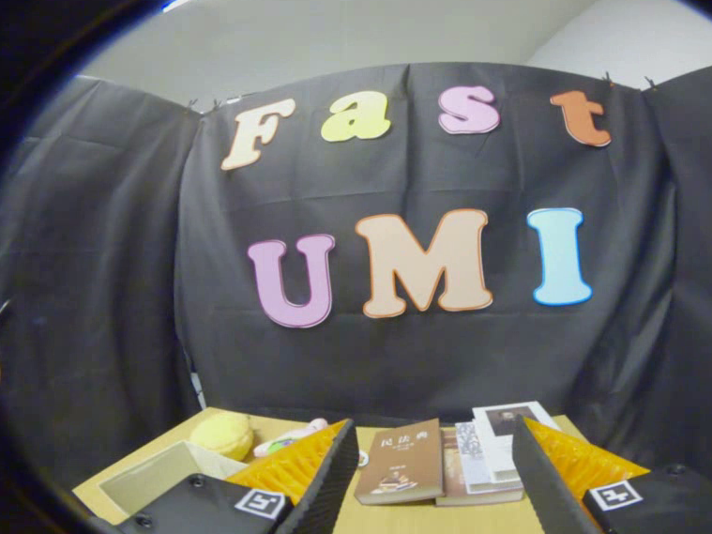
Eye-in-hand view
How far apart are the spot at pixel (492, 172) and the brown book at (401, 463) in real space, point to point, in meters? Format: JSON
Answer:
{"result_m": 0.887}
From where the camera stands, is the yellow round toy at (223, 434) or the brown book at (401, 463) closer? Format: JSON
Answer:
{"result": "brown book"}
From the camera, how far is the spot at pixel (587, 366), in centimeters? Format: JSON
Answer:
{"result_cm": 65.5}
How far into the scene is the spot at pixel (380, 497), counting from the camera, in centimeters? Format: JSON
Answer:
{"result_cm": 40.1}
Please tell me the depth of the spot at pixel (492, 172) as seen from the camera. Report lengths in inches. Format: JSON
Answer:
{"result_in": 31.4}
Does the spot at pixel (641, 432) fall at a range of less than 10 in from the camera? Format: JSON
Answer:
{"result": false}
